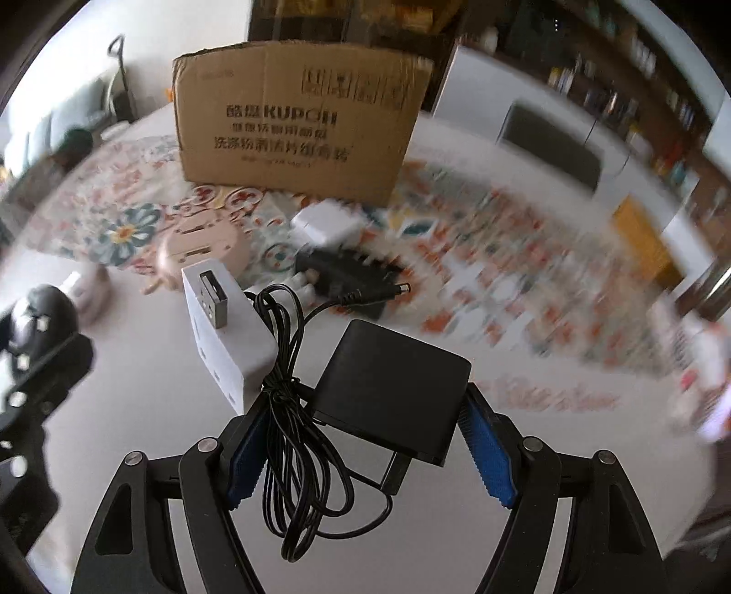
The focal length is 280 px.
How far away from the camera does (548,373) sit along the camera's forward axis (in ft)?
0.685

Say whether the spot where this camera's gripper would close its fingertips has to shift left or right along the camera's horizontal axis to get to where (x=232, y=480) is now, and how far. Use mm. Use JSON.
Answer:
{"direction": "left", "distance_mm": 37}

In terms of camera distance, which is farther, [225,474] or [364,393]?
[364,393]

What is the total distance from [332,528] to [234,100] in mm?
326

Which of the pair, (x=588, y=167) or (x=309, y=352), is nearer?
(x=309, y=352)

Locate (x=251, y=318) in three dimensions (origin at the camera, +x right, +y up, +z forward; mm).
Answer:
(-38, -1, 85)

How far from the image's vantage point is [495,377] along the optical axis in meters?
0.196

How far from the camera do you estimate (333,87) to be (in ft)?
0.558

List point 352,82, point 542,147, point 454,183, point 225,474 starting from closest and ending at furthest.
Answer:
point 225,474 < point 352,82 < point 454,183 < point 542,147

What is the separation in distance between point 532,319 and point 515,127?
0.596 metres

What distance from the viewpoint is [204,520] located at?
4.1 centimetres

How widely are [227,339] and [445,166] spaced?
40.5cm

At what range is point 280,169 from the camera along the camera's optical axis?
0.242 m

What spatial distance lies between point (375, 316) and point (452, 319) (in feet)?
0.211

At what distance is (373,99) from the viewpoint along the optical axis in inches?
6.97

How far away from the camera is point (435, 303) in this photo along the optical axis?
0.727ft

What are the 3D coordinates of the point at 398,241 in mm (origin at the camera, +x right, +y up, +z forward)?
(26, 67, 252)

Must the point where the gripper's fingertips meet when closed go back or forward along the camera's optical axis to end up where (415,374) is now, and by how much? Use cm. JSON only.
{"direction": "back", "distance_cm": 3.1}

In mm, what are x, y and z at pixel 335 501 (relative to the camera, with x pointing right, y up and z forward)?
(-19, -105, 133)

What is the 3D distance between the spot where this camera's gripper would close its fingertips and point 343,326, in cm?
7.4

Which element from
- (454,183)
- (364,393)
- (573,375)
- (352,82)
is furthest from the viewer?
(454,183)

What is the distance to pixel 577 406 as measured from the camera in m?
0.196

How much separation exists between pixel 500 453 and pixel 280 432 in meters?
0.071

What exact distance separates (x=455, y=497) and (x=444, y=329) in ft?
0.403

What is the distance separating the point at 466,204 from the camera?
320 millimetres

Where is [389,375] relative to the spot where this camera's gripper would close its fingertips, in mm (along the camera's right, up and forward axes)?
(6, 15, -32)

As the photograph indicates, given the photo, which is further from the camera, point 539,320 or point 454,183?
point 454,183
